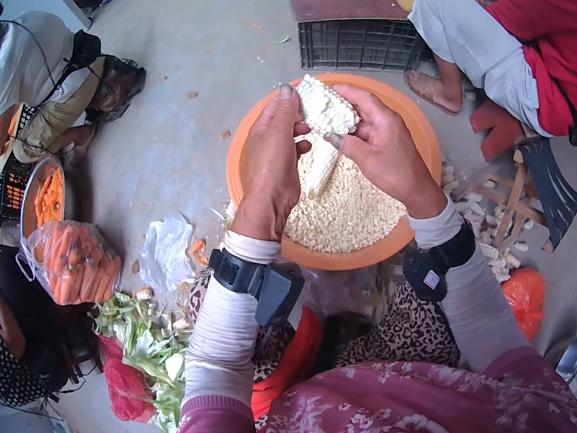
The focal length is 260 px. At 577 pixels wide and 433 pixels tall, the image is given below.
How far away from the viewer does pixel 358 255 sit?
0.611 meters

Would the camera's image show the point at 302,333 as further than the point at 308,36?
No

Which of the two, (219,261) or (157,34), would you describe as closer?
(219,261)

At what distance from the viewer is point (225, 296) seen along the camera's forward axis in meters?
0.246

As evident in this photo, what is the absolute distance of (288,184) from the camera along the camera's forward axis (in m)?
0.243

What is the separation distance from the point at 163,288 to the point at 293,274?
28.05 inches

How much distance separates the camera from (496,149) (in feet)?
2.137

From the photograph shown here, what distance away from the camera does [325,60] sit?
0.794 meters

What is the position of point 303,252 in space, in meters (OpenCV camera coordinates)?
(0.035, 0.086, 0.610)

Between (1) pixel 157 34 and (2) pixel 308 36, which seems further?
(1) pixel 157 34

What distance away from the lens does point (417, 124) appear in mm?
539

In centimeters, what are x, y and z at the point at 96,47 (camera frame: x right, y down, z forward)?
(-81.3, -65.5, 64.3)

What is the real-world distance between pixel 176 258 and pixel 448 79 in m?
1.072

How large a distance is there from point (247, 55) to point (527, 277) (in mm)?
1345

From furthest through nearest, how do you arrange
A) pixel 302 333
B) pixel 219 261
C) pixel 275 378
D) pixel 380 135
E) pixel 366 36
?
pixel 366 36 → pixel 302 333 → pixel 275 378 → pixel 219 261 → pixel 380 135

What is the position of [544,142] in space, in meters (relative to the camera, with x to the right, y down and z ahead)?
(0.748, -0.206, 0.441)

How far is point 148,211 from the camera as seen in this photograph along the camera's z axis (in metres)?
0.817

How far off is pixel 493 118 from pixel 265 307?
2.796 ft

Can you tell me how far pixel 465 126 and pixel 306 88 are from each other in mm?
815

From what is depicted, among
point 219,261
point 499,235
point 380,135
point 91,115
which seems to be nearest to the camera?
point 380,135

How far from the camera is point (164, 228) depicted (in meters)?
0.790

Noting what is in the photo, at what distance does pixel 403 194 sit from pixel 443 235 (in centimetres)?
6.5

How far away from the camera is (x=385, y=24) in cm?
57.8
